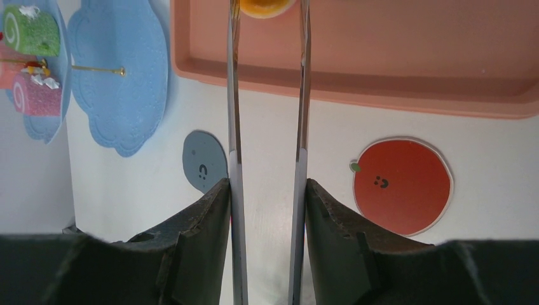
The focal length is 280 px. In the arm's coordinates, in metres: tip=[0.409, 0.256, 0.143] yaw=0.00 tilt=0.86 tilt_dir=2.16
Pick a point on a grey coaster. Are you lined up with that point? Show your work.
Grey coaster: pixel (204, 157)
Going straight down, the gripper lands at: (346, 145)
Gap right in the picture ≈ -0.187 m
Gap up in the picture ≈ -0.035 m
Picture right, in the arm's axes = (cos(yaw), sin(yaw)) = (cos(0.00), sin(0.00)) = (1.000, 0.000)
Picture up, in the arm's axes = (-sin(yaw), cos(yaw)) = (0.000, 1.000)
Move = gap right × picture right + gap up × picture up = -0.187 × (1.000, 0.000) + (-0.035) × (0.000, 1.000) = (-0.187, -0.035) m
Target = tip + move = (0.409, 0.256) + (-0.187, -0.035) = (0.222, 0.221) m
Distance to move = √((-0.187)² + (-0.035)²) = 0.190 m
Lined up (within 0.02 m)? 0.190 ≥ 0.02, so no
